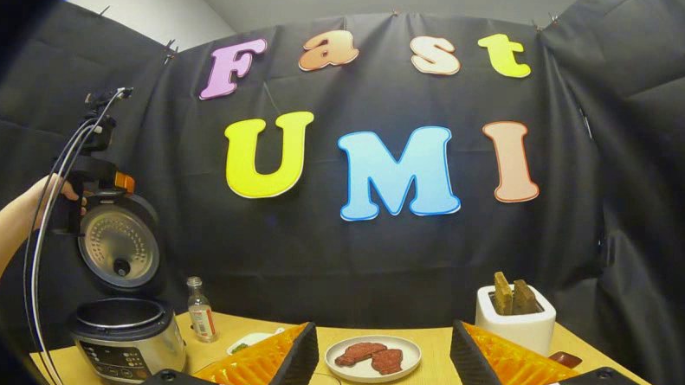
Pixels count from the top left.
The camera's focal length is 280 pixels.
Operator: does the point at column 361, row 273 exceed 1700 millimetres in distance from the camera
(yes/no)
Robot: no
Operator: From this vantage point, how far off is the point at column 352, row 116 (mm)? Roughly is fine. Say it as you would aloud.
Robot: eight hundred forty-three millimetres
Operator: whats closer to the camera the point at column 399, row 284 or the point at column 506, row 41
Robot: the point at column 399, row 284
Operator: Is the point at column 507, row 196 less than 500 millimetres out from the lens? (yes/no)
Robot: no
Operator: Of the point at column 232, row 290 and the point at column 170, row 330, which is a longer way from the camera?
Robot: the point at column 232, row 290
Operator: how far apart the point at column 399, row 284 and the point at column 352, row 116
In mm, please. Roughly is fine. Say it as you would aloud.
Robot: five hundred eighty-eight millimetres
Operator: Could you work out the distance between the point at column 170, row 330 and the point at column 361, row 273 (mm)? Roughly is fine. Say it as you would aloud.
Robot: five hundred thirty-one millimetres
